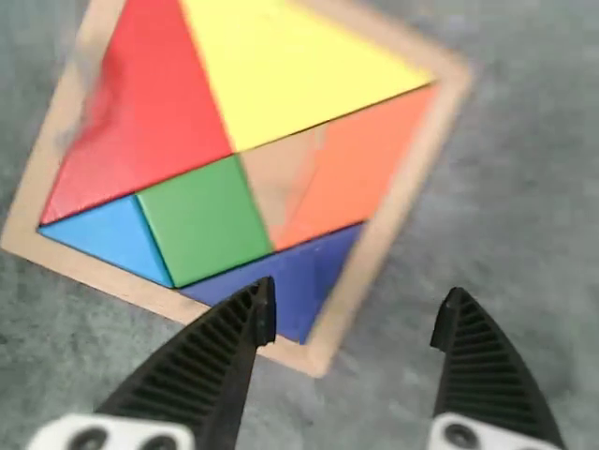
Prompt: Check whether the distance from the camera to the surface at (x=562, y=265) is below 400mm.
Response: Yes.

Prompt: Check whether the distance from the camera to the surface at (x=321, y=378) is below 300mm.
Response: Yes.

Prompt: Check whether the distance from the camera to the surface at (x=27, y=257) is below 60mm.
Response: No.

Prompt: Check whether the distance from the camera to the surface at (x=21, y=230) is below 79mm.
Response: No.

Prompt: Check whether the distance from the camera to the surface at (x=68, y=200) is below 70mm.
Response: No.

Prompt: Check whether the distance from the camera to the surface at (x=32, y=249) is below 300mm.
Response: Yes.

